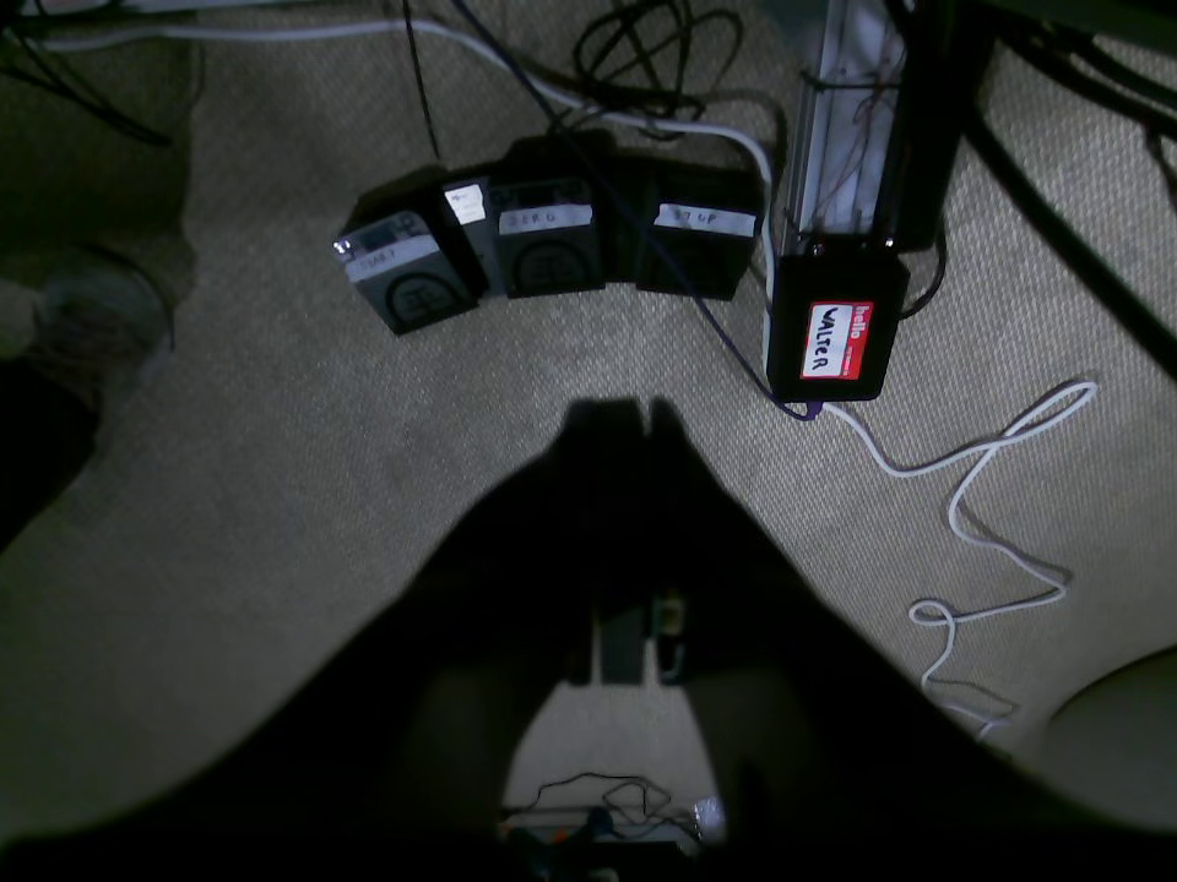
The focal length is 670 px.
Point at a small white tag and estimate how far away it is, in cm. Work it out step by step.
Position in the image: (678, 216)
Edges: (658, 213), (754, 226)
Size in the image = √((754 − 658)² + (226 − 213)²) = 97 px
Actual size ≈ 7.1 cm
Depth = focal length × actual size ÷ size in the image = 670 × 7.1 ÷ 97 = 49.0 cm
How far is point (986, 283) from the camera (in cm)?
53.1
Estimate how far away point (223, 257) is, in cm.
54.4
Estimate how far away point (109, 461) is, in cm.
69.3
